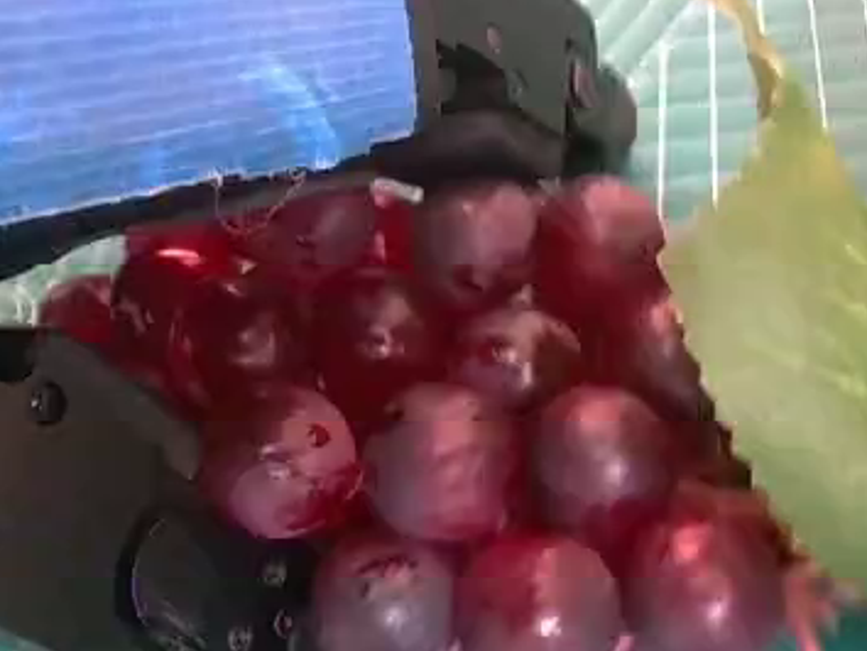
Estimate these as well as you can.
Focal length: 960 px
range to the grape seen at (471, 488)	9.8 cm
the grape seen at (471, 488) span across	1.6 cm
